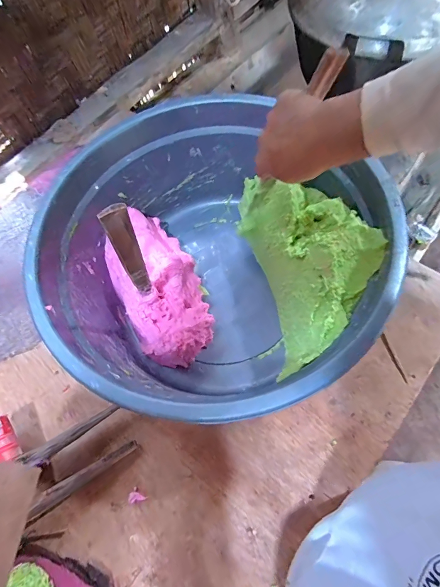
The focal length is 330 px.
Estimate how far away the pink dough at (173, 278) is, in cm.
48.7
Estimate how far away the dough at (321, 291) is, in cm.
44.5
